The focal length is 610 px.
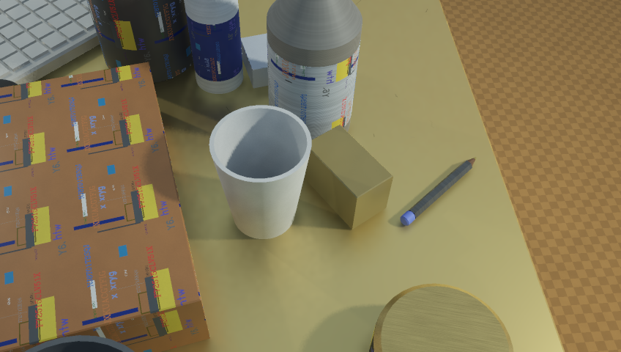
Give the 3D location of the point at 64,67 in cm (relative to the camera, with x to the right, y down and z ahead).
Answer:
(-22.2, -9.8, 55.5)

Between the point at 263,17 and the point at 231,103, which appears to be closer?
the point at 231,103

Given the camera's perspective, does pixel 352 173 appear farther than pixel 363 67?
No

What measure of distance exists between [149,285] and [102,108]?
6.07 inches

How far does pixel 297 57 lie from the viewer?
42.7 centimetres

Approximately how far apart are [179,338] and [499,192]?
0.266 m

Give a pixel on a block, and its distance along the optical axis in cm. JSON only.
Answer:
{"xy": [348, 177], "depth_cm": 43.6}

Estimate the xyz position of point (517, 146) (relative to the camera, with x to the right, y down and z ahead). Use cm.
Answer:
(45.9, -6.6, 136.0)

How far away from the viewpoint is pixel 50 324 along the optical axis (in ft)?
1.133

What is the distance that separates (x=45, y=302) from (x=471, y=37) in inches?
56.15

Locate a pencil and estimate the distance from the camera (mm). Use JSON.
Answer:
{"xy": [436, 192], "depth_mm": 471}

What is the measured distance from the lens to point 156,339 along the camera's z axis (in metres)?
0.379

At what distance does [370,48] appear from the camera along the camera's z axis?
0.585 m

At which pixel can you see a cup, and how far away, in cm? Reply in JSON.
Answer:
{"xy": [261, 155], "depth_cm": 44.9}

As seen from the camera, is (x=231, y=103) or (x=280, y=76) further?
(x=231, y=103)

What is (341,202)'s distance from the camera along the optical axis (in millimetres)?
449

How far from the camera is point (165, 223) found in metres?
0.389

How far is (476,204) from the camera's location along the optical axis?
47.5cm

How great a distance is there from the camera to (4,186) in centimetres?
40.3

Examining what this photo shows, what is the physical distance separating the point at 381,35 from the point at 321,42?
0.195 metres
